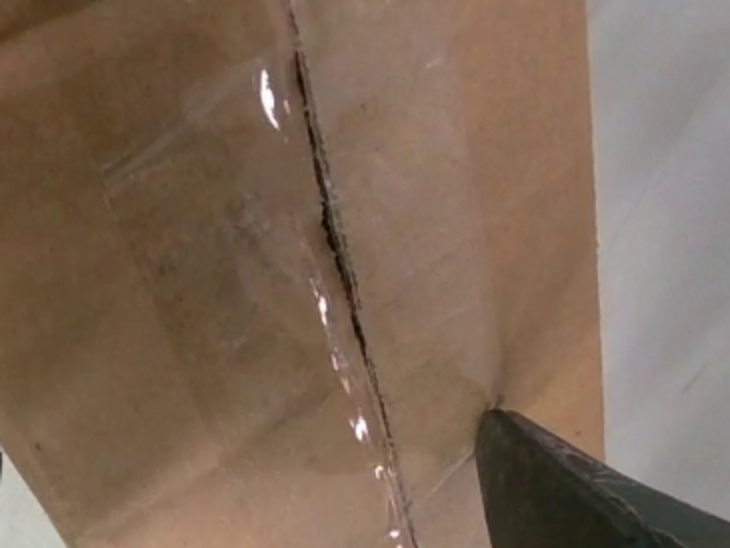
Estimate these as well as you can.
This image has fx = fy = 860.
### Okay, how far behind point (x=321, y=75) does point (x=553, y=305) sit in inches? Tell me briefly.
Around 1.6 in, I think.

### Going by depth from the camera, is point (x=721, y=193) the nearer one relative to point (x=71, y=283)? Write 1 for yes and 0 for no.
0

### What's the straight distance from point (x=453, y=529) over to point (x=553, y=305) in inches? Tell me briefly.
Estimated: 1.8 in.

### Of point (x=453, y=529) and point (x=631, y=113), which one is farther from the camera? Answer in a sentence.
Point (x=631, y=113) is the more distant one.

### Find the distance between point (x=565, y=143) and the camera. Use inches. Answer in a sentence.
Its depth is about 5.1 in.

